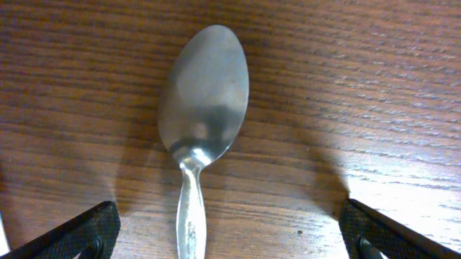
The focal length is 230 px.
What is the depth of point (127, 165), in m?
0.093
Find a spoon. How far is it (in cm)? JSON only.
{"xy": [204, 100], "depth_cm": 7.1}
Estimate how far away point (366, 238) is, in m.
0.078
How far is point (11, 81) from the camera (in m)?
0.084
